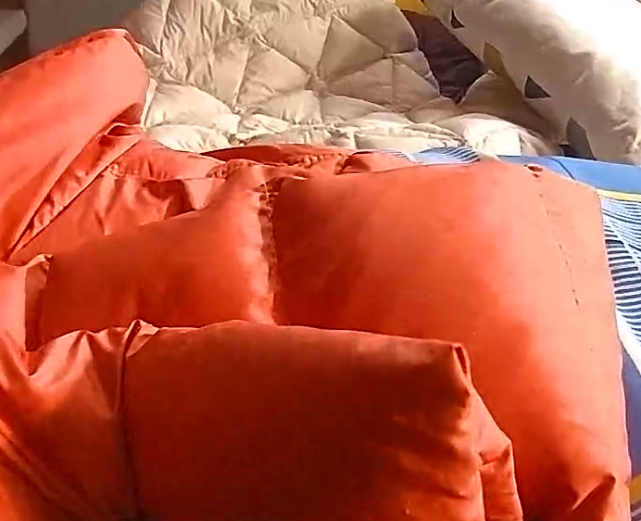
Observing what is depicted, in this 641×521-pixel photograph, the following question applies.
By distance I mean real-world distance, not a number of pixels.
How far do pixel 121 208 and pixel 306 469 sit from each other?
11.7cm

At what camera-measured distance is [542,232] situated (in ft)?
0.416

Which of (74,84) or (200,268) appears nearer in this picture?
(200,268)

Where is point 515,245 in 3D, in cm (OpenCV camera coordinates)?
(4.1, -0.4, 11.8)

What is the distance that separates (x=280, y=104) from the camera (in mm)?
598

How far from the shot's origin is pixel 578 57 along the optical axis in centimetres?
49.7

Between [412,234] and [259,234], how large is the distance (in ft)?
0.106

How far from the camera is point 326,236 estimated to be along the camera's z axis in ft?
0.390

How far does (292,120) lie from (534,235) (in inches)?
18.87

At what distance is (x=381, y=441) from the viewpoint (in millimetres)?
81

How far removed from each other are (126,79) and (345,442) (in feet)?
0.610

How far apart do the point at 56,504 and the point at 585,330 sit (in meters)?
0.114

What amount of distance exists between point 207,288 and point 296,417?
0.041m

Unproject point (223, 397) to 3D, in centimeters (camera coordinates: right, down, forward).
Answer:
(-1.6, 2.2, 9.0)

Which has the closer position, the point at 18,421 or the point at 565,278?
the point at 18,421

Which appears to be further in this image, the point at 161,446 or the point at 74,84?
the point at 74,84

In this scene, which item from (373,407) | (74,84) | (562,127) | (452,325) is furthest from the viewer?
(562,127)

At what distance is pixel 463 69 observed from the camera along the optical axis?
72.3 cm

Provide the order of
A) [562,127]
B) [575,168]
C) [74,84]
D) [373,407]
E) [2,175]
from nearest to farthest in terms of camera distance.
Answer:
1. [373,407]
2. [2,175]
3. [74,84]
4. [575,168]
5. [562,127]

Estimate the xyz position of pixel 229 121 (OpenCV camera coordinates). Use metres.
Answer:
(-0.088, -0.138, 0.548)

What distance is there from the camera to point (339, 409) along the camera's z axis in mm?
84

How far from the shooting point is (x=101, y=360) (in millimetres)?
100

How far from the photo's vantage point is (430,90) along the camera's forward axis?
2.173ft
